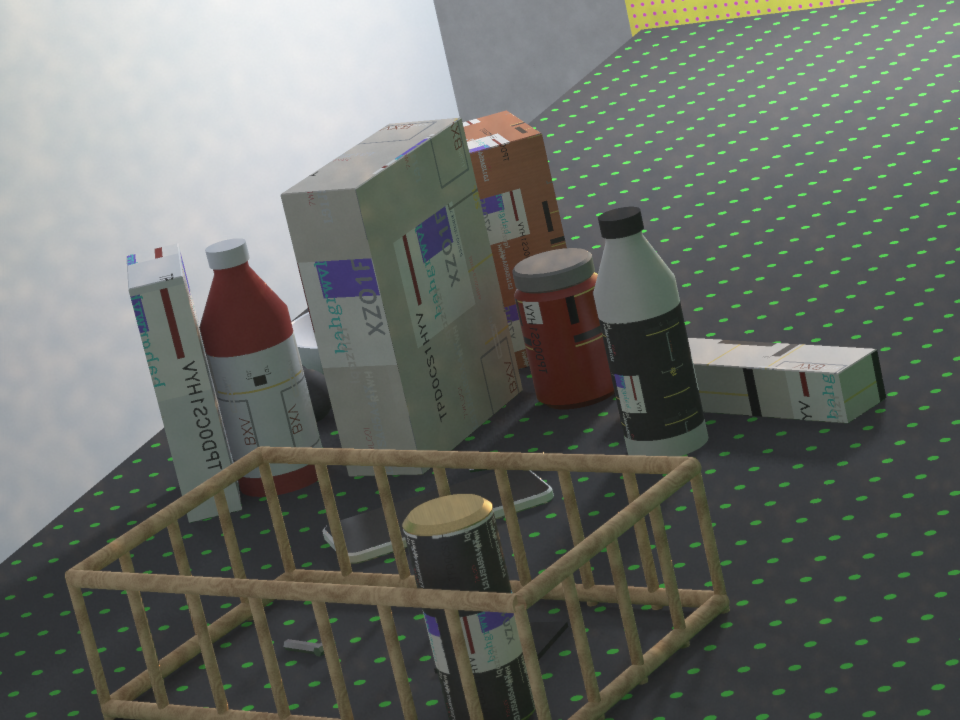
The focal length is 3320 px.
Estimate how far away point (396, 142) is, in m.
2.420
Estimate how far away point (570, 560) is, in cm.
188.6
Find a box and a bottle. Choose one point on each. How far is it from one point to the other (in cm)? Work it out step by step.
Box: at (180, 373), depth ≈ 236.2 cm
Bottle: at (646, 342), depth ≈ 227.9 cm
Gap in the image plane ≈ 32.8 cm
Depth gap = 236.2 − 227.9 = 8.3 cm
Total distance = √(gap in the image plane² + depth gap²) = √(32.8² + 8.3²) = 33.8 cm
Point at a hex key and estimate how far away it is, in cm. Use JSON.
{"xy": [304, 647], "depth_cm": 210.8}
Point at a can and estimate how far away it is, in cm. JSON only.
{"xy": [475, 564], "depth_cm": 189.5}
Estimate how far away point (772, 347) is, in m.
2.365
